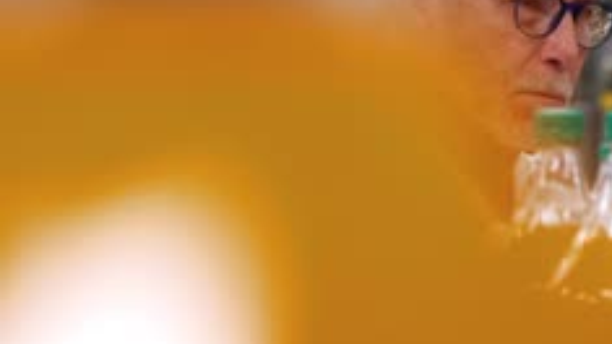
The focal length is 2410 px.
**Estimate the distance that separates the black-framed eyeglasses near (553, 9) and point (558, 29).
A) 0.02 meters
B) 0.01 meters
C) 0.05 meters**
A)

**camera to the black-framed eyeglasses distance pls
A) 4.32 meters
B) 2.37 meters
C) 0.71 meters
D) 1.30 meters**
B)

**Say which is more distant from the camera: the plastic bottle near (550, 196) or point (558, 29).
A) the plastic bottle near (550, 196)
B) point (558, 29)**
B)

